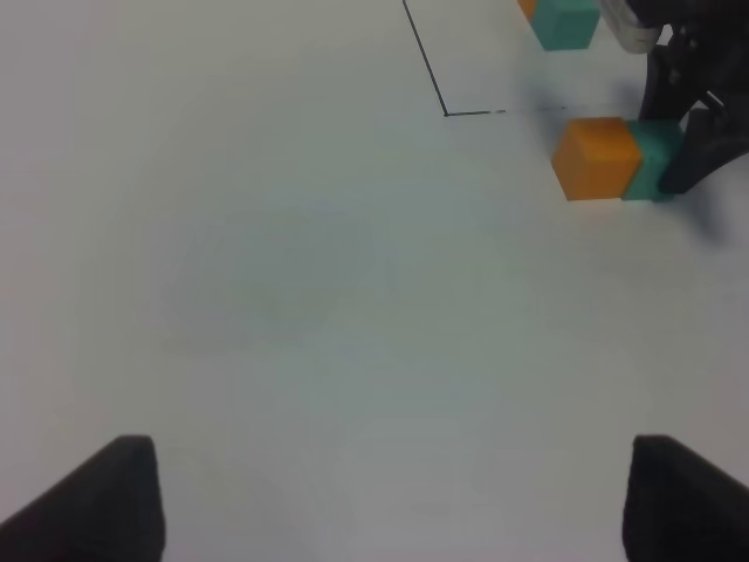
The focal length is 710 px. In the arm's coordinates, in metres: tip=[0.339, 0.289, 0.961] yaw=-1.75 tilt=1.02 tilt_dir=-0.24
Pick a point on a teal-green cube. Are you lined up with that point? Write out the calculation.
Teal-green cube: at (657, 137)
Spot straight below the gripper: below the picture
Gap right in the picture ≈ 0.204 m
Gap up in the picture ≈ 0.306 m
Picture right, in the arm's axes = (cos(yaw), sin(yaw)) = (cos(-1.75), sin(-1.75)) = (-0.178, -0.984)
Picture up, in the arm's axes = (-sin(yaw), cos(yaw)) = (0.984, -0.178)
Move = gap right × picture right + gap up × picture up = 0.204 × (-0.178, -0.984) + 0.306 × (0.984, -0.178) = (0.265, -0.255) m
New position = tip + move = (0.339, 0.289) + (0.265, -0.255) = (0.604, 0.034) m
Distance to move = √(0.265² + (-0.255)²) = 0.368 m
Lined up (within 0.02 m)? 0.368 ≥ 0.02, so no
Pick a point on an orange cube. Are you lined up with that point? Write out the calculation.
Orange cube: at (597, 160)
Spot straight below the gripper: below the picture
Gap right in the picture ≈ 0.163 m
Gap up in the picture ≈ 0.289 m
Picture right, in the arm's axes = (cos(yaw), sin(yaw)) = (cos(-1.75), sin(-1.75)) = (-0.178, -0.984)
Picture up, in the arm's axes = (-sin(yaw), cos(yaw)) = (0.984, -0.178)
Move = gap right × picture right + gap up × picture up = 0.163 × (-0.178, -0.984) + 0.289 × (0.984, -0.178) = (0.255, -0.212) m
New position = tip + move = (0.339, 0.289) + (0.255, -0.212) = (0.594, 0.077) m
Distance to move = √(0.255² + (-0.212)²) = 0.332 m
Lined up (within 0.02 m)? 0.332 ≥ 0.02, so no
